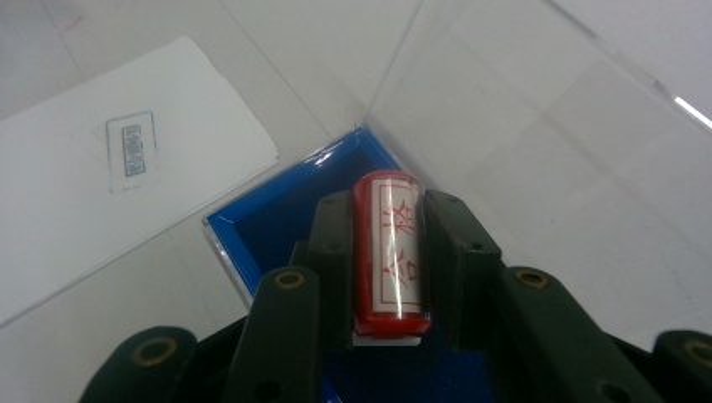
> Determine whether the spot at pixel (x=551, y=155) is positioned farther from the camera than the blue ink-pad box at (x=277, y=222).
yes
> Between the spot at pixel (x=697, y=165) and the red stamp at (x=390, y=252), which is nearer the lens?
I'd say the red stamp at (x=390, y=252).
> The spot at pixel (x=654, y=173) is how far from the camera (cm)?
Roughly 18.5 centimeters from the viewpoint.
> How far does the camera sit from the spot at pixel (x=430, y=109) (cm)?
That's 19.8 centimeters.
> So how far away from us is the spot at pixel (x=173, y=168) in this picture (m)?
Somewhere near 0.179 meters.
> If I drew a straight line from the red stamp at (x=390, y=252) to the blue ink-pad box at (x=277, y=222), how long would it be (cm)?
Best guess: 7.9 centimeters.
